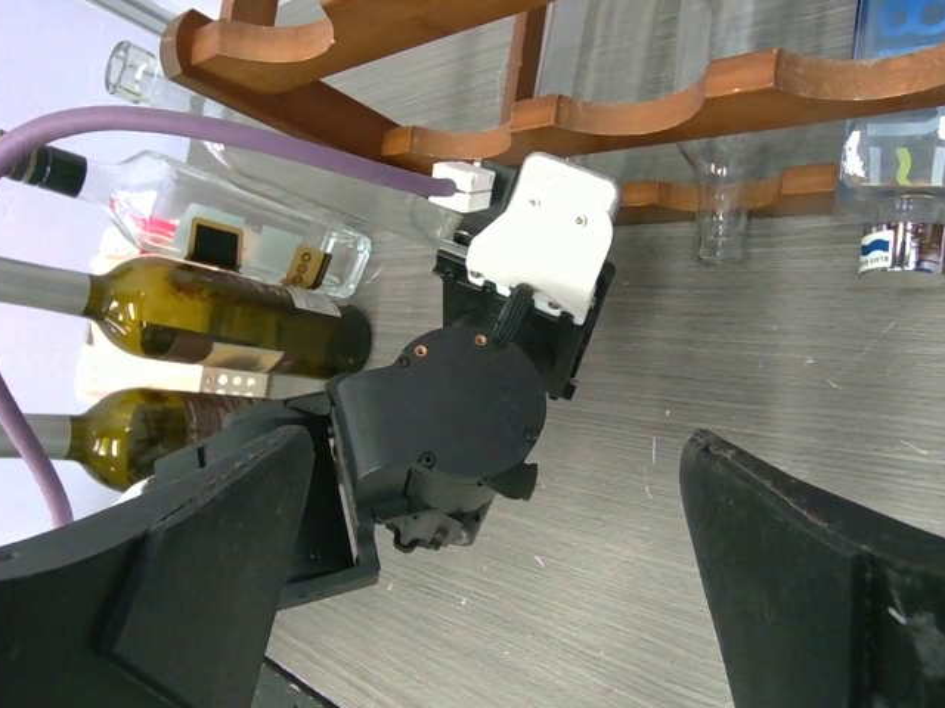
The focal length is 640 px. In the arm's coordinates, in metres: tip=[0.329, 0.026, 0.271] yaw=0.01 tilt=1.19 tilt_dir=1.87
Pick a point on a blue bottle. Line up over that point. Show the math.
Blue bottle: pixel (926, 158)
Going straight down, the gripper lands at: (771, 477)
Error right in the image ≈ 0.093 m
Error up in the image ≈ 0.122 m
Image right, in the arm's axes = (cos(yaw), sin(yaw)) = (cos(0.01), sin(0.01)) = (1.000, 0.010)
Image up, in the arm's axes = (-sin(yaw), cos(yaw)) = (-0.010, 1.000)
Move = error right * image right + error up * image up = 0.093 * (1.000, 0.010) + 0.122 * (-0.010, 1.000) = (0.092, 0.123) m
Goal = tip + move = (0.329, 0.026) + (0.092, 0.123) = (0.421, 0.149) m
Length of the move = sqrt(0.092^2 + 0.123^2) = 0.154 m
Lined up to begin with (within 0.02 m)? 0.154 >= 0.02, so no
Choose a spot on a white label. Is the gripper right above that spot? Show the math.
White label: pixel (873, 247)
Going straight down, the gripper lands at: (771, 477)
Error right in the image ≈ 0.069 m
Error up in the image ≈ 0.092 m
Image right, in the arm's axes = (cos(yaw), sin(yaw)) = (cos(0.01), sin(0.01)) = (1.000, 0.010)
Image up, in the arm's axes = (-sin(yaw), cos(yaw)) = (-0.010, 1.000)
Move = error right * image right + error up * image up = 0.069 * (1.000, 0.010) + 0.092 * (-0.010, 1.000) = (0.068, 0.093) m
Goal = tip + move = (0.329, 0.026) + (0.068, 0.093) = (0.397, 0.119) m
Length of the move = sqrt(0.068^2 + 0.093^2) = 0.115 m
Lined up (within 0.02 m)? 0.115 >= 0.02, so no
